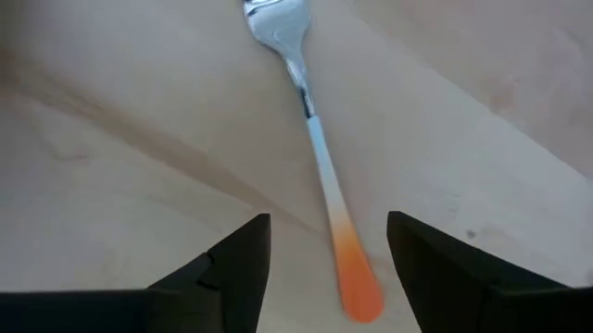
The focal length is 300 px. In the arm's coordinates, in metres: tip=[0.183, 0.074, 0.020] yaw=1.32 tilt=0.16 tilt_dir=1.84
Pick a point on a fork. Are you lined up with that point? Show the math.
Fork: at (279, 18)
Going straight down, the gripper lands at: (310, 191)
Offset right in the picture ≈ -0.013 m
Offset up in the picture ≈ 0.074 m
Picture right, in the arm's axes = (cos(yaw), sin(yaw)) = (cos(1.32), sin(1.32)) = (0.248, 0.969)
Picture up, in the arm's axes = (-sin(yaw), cos(yaw)) = (-0.969, 0.248)
Move = offset right × picture right + offset up × picture up = -0.013 × (0.248, 0.969) + 0.074 × (-0.969, 0.248) = (-0.075, 0.006) m
Target = tip + move = (0.183, 0.074) + (-0.075, 0.006) = (0.108, 0.080) m
Length of the move = √((-0.075)² + 0.006²) = 0.075 m
Lined up (within 0.02 m)? 0.075 ≥ 0.02, so no
